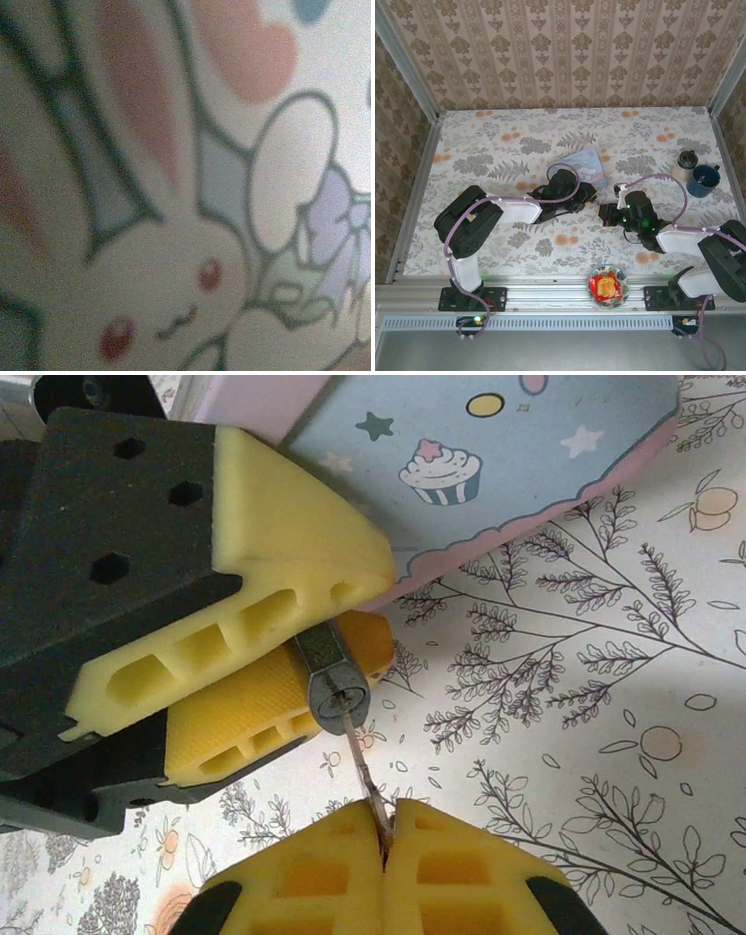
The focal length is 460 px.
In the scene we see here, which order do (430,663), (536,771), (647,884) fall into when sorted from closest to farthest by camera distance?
1. (647,884)
2. (536,771)
3. (430,663)

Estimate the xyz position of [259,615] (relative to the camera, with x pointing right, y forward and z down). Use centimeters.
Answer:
(-2.0, 7.8, -0.7)

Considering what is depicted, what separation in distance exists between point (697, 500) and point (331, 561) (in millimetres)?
115

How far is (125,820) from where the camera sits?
9.76 inches

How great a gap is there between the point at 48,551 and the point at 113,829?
76 millimetres

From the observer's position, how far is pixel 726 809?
0.339ft

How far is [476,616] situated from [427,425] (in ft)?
0.272

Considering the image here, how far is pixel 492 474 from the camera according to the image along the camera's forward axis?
9.6cm

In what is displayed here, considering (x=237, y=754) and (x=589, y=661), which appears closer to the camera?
(x=237, y=754)

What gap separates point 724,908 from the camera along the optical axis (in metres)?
0.098

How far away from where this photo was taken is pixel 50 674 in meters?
0.062

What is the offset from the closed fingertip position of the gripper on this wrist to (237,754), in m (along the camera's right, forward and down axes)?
(-0.035, 0.018, -0.012)

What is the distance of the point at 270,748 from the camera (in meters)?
0.115

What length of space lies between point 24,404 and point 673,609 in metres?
0.176

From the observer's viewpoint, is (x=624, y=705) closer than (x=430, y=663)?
Yes

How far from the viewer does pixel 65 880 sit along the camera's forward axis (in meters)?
0.265

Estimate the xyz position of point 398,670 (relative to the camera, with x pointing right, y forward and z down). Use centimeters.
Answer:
(0.8, 17.2, 0.6)

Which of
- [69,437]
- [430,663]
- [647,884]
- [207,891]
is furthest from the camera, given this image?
[430,663]

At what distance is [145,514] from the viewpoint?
71mm

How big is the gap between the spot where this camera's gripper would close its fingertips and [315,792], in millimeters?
88

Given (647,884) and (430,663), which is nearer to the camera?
(647,884)

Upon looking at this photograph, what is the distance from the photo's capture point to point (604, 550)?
140 millimetres

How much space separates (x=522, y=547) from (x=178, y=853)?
7.93 inches

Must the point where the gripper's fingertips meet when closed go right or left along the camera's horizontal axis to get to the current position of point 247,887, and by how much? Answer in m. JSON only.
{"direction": "left", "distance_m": 0.019}

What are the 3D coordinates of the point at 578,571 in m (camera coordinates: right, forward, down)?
(0.064, 0.143, -0.027)

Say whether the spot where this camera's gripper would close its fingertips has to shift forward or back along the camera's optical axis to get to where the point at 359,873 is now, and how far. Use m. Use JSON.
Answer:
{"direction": "back", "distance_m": 0.028}

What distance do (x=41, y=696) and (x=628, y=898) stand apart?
0.128 meters
